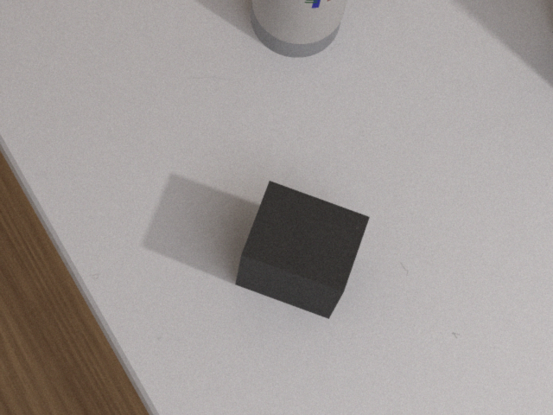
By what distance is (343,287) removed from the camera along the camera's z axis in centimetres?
49.1

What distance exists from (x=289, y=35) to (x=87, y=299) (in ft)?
0.50

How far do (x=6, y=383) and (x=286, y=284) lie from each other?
67.3 centimetres

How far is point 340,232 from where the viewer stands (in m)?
0.50

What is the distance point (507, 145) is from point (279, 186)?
13.0 cm

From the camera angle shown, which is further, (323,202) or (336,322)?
(336,322)

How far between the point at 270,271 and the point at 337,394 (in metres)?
0.07

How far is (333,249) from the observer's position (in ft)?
1.63

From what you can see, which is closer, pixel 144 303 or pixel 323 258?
pixel 323 258

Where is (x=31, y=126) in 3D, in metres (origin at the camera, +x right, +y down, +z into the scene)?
(-0.113, -0.037, 0.553)

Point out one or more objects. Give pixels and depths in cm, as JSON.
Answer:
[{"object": "block", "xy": [301, 250], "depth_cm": 49.5}]

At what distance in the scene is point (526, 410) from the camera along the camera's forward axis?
531 mm

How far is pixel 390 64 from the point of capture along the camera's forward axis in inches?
22.80

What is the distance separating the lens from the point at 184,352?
0.53 meters

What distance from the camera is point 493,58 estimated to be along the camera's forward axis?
58.5 cm

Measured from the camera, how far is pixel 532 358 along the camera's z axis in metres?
0.54

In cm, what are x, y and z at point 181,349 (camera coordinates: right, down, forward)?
(-4.2, 6.2, 52.7)

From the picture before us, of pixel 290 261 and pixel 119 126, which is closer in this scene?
pixel 290 261
